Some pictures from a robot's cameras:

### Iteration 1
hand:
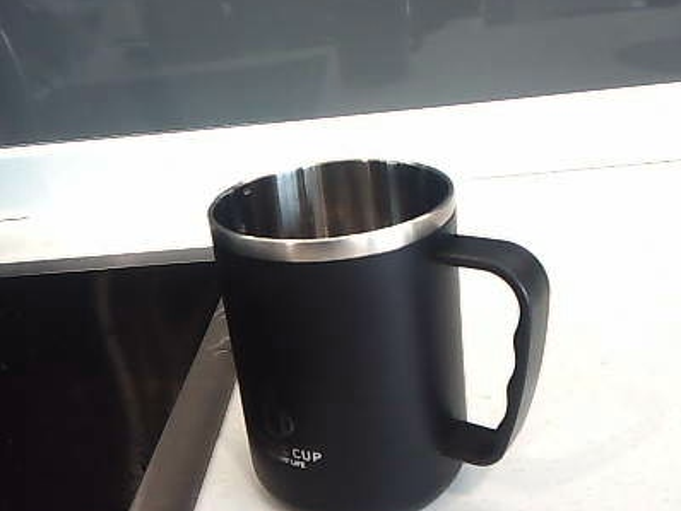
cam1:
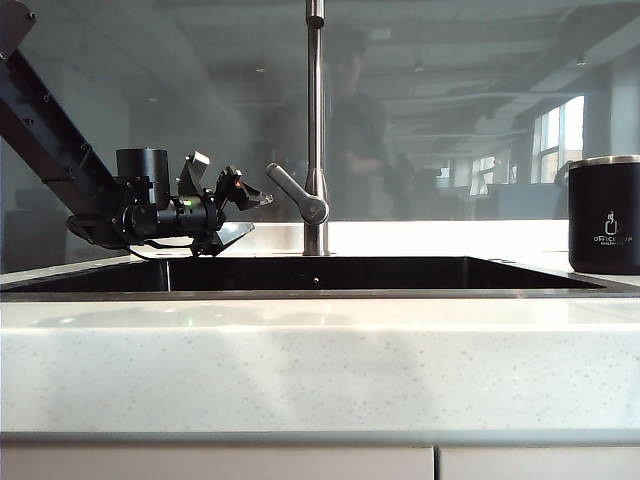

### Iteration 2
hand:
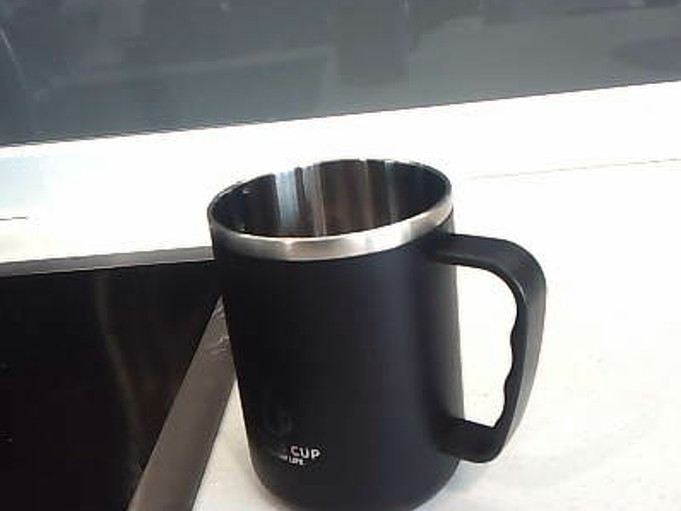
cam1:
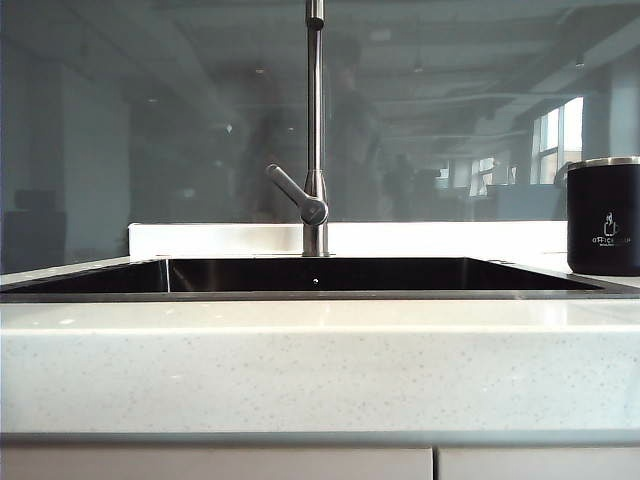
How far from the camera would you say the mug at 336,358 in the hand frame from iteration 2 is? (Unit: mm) 243 millimeters
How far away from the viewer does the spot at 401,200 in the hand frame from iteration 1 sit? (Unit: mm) 289 millimeters
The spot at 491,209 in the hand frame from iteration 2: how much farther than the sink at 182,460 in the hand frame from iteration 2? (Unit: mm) 231 millimeters
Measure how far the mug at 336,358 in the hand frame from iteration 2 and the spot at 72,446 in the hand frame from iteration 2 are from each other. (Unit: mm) 364 millimeters
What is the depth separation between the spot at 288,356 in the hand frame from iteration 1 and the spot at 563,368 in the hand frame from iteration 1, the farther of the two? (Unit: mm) 107 millimeters
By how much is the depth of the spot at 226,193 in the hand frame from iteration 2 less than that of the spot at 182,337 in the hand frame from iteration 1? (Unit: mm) 235 millimeters
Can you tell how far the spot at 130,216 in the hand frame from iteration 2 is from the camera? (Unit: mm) 611 millimeters
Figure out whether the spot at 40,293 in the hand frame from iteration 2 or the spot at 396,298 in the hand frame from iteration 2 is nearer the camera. the spot at 396,298 in the hand frame from iteration 2
